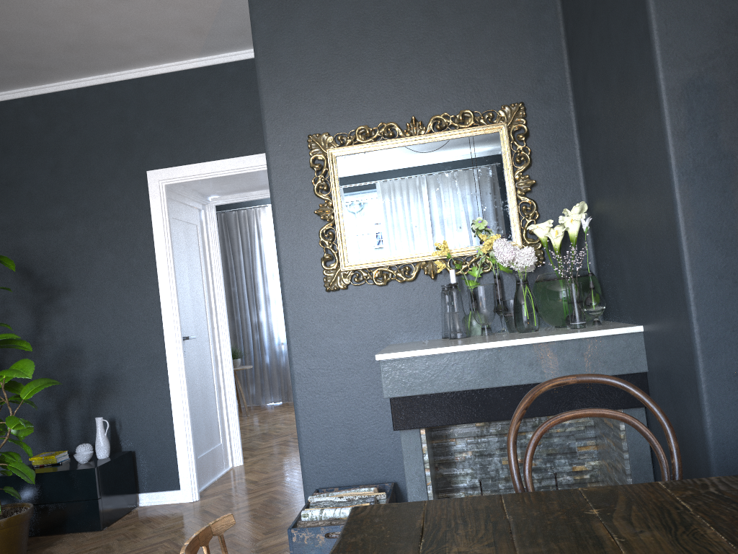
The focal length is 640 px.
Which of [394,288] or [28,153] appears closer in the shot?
[394,288]

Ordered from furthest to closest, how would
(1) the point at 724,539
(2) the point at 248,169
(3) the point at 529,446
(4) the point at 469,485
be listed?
(2) the point at 248,169 → (4) the point at 469,485 → (3) the point at 529,446 → (1) the point at 724,539

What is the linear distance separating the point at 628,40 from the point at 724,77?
367mm

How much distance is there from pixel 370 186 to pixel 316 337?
30.7 inches

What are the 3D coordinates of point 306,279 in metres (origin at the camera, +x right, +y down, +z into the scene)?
(-0.31, -0.04, 3.13)

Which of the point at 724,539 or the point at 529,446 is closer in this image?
the point at 724,539

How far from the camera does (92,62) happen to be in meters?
4.26

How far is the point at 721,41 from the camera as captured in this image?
1.87m

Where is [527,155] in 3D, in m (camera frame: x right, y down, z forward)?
(0.74, -0.61, 2.97)

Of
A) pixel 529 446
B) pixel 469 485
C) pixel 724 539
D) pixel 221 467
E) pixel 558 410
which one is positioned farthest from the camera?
pixel 221 467

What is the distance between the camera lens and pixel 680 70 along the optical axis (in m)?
1.88

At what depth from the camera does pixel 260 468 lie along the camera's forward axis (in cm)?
507

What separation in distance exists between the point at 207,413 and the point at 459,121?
306cm

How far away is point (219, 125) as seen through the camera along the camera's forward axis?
4388 mm

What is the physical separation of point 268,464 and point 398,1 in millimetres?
3637

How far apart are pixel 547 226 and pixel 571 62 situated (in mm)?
793

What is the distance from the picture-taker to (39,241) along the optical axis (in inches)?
179

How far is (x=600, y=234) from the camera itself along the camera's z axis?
2.80 metres

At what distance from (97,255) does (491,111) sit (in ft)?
9.63

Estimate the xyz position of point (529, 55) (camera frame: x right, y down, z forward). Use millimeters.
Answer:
(757, -1091, 3018)

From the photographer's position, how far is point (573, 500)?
127cm

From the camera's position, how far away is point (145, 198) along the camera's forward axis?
4443 mm

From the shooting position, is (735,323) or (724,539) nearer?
(724,539)
